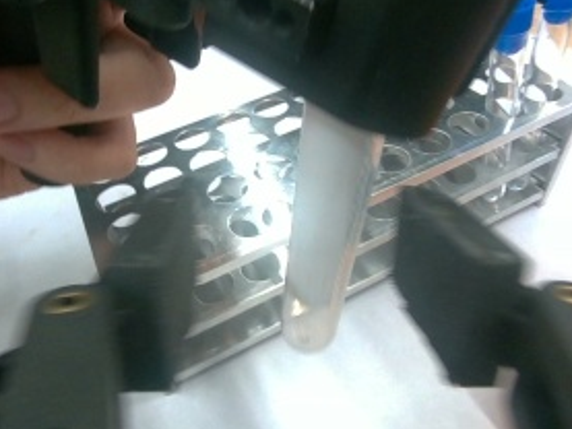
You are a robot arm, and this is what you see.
1. Point <182, 232> or point <89, 322>, farther from camera?
point <182, 232>
2. What is the distance between the camera and point <442, 302>? I need it in inches. Leave out the unit.
3.5
3. What's the depth of point <155, 54> in this frame? I need it in inches. Leave out the unit.
5.7
4. depth from camera for point <3, 161>
I need it in inches. Leave out the unit.
6.1
5. Find the distance between point <224, 73> and the camera. I need it in inches. Leave out the unit.
16.8
6. What is the distance between the camera and point <281, 95>? I need it in inches. Leave out the unit.
9.9
